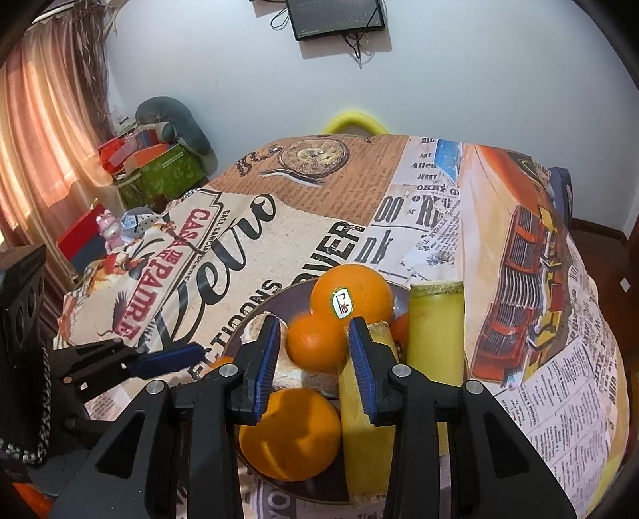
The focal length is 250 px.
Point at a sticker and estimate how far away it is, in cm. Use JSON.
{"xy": [342, 305], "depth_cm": 16.6}
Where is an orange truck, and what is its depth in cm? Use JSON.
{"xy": [520, 327], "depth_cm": 15.9}
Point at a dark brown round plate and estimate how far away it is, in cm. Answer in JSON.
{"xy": [284, 307], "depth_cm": 22.0}
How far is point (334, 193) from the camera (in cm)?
36.4
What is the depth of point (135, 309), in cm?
25.9
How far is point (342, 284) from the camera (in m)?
0.176
